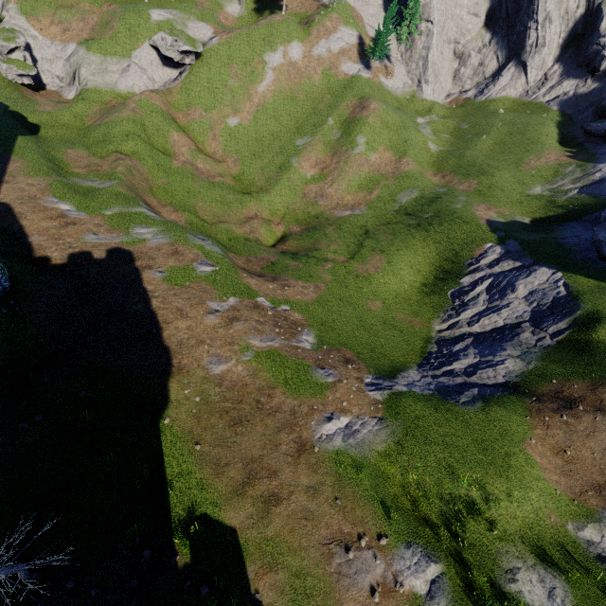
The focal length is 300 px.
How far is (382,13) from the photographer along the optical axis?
197 ft

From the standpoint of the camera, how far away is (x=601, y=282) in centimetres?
2597

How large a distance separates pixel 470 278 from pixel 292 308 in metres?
19.7

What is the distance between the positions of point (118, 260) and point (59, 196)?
35.3ft

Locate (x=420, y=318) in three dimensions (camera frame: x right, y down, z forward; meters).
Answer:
(11.96, 1.58, 30.73)

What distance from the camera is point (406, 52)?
193 feet

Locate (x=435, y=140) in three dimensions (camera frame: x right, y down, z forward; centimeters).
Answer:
(2276, -2799, 5222)

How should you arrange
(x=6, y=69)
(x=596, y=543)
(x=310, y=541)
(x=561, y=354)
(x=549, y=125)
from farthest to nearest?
(x=549, y=125) → (x=6, y=69) → (x=561, y=354) → (x=596, y=543) → (x=310, y=541)

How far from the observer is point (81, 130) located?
129ft

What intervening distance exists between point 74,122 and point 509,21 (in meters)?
75.5

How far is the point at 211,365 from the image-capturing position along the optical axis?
734 inches

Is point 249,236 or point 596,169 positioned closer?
point 249,236

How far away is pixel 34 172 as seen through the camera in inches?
1133

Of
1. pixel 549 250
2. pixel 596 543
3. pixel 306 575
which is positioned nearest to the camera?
pixel 306 575

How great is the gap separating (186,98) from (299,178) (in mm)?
21457

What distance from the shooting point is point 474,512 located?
1488cm

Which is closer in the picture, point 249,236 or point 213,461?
point 213,461

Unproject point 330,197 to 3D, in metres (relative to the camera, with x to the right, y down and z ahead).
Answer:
(4.11, -15.52, 44.53)

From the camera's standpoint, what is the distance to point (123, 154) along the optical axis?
3609 cm

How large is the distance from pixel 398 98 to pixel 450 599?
68.6m

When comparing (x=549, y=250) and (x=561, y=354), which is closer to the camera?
(x=561, y=354)

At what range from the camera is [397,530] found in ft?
44.6

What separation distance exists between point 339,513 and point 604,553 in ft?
40.9
